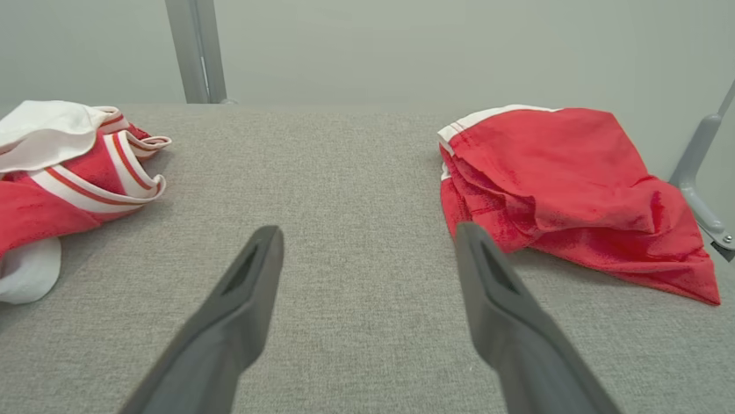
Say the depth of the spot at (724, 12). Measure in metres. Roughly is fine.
I'd say 0.73 metres.
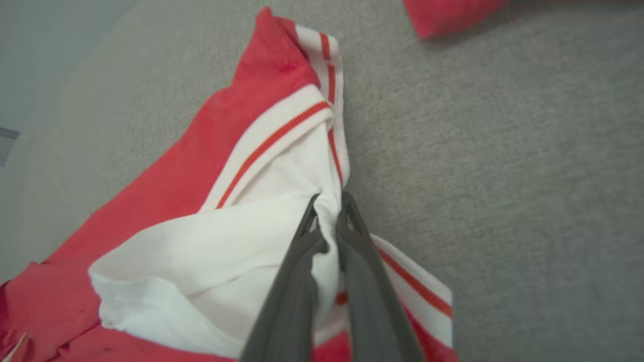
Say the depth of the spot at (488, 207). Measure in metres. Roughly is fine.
I'd say 0.10 metres.
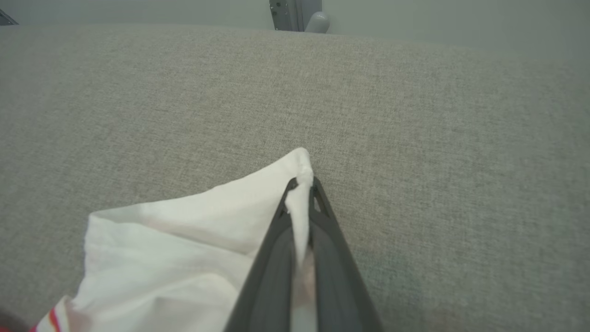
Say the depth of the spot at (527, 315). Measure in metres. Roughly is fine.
I'd say 0.09 metres.
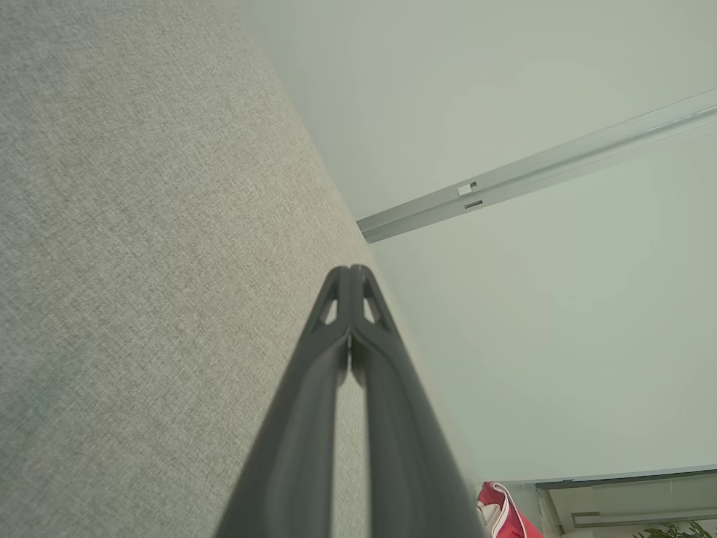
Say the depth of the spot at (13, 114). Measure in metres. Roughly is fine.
I'd say 0.13 metres.
